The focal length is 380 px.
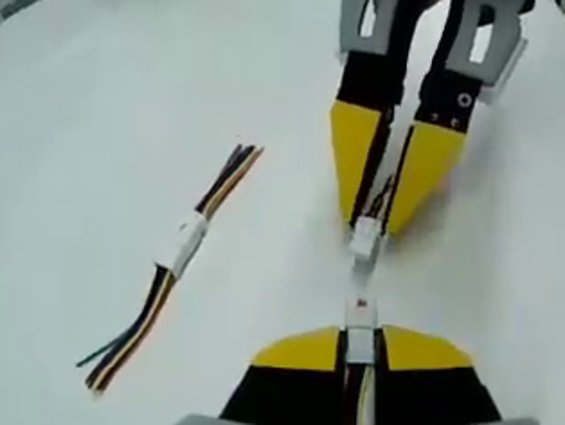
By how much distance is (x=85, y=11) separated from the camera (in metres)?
0.538

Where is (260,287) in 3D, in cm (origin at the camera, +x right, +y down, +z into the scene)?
(-1.0, 3.2, 16.3)

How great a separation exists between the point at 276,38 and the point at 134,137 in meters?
0.173

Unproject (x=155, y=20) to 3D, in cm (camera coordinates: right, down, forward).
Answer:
(-17.5, -23.3, 42.7)

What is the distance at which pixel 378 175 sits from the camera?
0.671 ft

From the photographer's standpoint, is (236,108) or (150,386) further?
(236,108)

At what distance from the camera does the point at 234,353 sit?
0.471 ft

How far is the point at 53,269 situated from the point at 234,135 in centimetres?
13.8

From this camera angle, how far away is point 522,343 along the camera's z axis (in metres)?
0.125

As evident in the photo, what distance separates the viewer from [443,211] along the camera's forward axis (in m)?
0.177

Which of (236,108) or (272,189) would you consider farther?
(236,108)

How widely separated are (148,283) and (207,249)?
3.4cm

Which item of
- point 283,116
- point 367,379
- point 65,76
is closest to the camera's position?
point 367,379

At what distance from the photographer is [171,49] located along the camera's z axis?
349 millimetres

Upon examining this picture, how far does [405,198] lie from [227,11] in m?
0.376

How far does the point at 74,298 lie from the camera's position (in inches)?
6.56

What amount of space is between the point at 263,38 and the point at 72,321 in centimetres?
29.6

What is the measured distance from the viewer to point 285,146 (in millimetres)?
224

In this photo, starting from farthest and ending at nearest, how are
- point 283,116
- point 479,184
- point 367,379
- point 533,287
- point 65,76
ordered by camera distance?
point 65,76 > point 283,116 > point 479,184 > point 533,287 > point 367,379

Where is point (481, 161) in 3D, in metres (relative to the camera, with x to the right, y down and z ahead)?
(0.114, -0.028, 0.197)

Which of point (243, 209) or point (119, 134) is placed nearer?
point (243, 209)

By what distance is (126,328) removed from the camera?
15.4 centimetres

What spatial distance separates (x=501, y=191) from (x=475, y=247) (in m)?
0.043
